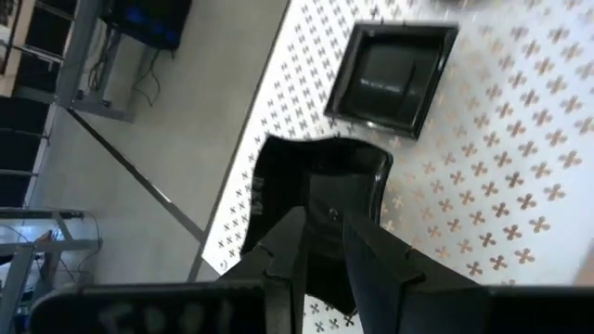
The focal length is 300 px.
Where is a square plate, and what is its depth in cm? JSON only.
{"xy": [396, 55], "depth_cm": 17.5}
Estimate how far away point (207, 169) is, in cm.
189.1
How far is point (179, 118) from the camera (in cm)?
216.7
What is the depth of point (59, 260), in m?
2.758
